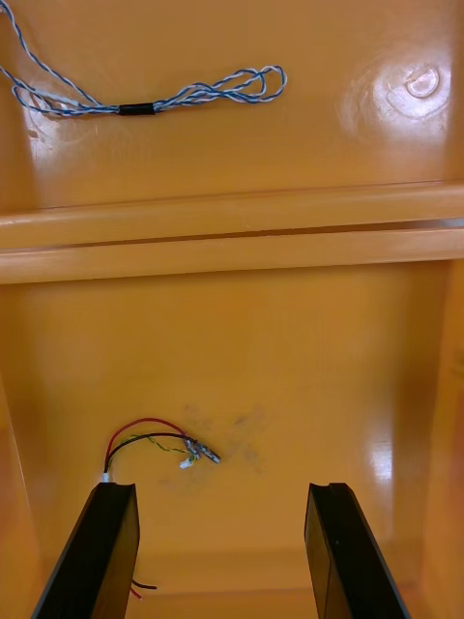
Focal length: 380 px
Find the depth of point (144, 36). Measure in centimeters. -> Around 20.7 cm
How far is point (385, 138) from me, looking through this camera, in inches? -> Around 8.8 in
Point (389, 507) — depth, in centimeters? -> Around 28.6 cm
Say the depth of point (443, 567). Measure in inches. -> Around 10.7 in
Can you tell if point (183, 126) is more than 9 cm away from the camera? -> Yes
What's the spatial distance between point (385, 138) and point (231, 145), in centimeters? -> Around 9.0 cm
